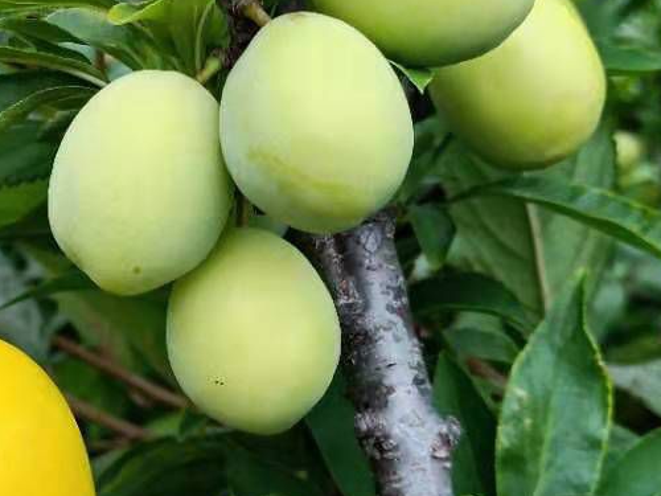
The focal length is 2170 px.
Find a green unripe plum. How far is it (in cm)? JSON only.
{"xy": [142, 181], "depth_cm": 28.9}
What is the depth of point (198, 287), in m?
0.308
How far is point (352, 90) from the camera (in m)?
0.281
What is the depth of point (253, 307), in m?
0.299
